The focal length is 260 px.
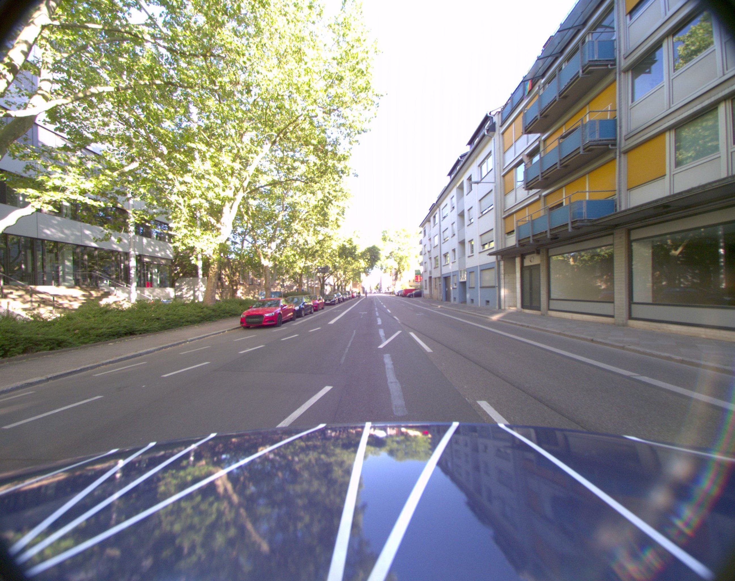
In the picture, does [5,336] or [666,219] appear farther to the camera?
[666,219]

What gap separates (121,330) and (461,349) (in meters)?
11.4

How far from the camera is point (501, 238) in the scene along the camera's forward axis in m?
17.1

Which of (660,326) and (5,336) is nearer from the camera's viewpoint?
(5,336)

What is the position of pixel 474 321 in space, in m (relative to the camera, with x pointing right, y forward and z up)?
(5.52, 13.46, -1.49)

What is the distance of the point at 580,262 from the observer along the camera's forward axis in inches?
501

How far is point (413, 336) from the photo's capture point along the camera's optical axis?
9.42 m

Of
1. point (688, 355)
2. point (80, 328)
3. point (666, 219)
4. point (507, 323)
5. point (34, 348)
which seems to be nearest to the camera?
point (688, 355)

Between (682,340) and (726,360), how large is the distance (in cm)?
224

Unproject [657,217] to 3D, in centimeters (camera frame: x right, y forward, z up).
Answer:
(849, 759, 223)

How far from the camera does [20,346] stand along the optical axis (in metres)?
6.41

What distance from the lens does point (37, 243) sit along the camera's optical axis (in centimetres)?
1680

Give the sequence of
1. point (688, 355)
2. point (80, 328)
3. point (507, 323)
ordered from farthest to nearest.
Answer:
1. point (507, 323)
2. point (80, 328)
3. point (688, 355)

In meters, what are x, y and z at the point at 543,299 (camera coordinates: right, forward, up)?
(8.85, 13.11, -0.33)

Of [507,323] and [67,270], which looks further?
[67,270]

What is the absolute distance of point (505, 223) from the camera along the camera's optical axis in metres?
16.8

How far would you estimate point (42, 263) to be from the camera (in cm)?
1786

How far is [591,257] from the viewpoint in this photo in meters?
12.4

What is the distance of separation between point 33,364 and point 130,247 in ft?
53.4

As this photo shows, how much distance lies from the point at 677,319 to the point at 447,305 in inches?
670

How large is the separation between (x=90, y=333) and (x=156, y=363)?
358 cm

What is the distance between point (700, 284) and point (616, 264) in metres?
8.32

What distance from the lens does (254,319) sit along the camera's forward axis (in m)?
11.8
